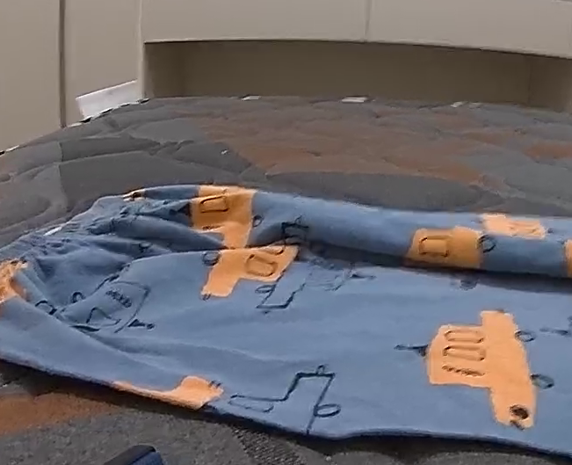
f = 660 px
Need the camera-distance difference: the spot at pixel (x=431, y=95) minus the spot at pixel (x=474, y=300). Report lengths in inches. Reply in plain English.
Answer:
79.0 inches behind.
Check the photo: how much farther is the spot at pixel (x=196, y=221) than the spot at pixel (x=27, y=398)? Report lengths in inches. Reply in plain English.
Answer:
About 6.7 inches.
Is the spot at pixel (x=279, y=234) nearer to the point the photo was taken from than the spot at pixel (x=125, y=102)? Answer yes or no.
Answer:
yes
